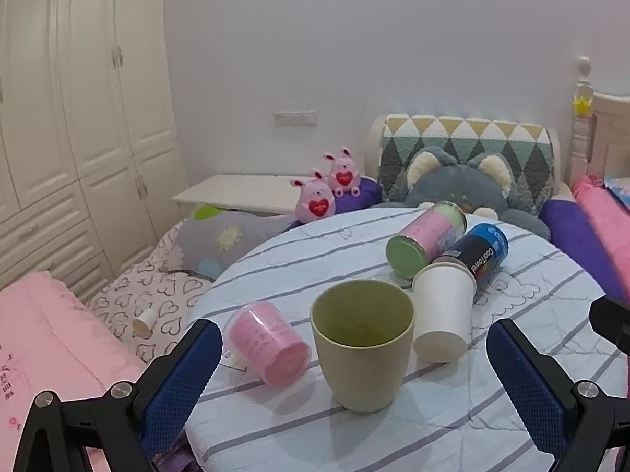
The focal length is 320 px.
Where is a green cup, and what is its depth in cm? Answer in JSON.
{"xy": [363, 319], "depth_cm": 26.7}
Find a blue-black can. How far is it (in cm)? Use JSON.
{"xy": [482, 249], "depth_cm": 36.9}
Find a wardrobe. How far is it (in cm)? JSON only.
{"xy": [91, 124], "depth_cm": 124.4}
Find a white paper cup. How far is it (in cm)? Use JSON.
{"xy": [444, 287], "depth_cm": 30.9}
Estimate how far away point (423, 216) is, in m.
0.450
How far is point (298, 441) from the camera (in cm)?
22.2
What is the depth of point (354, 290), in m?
0.260
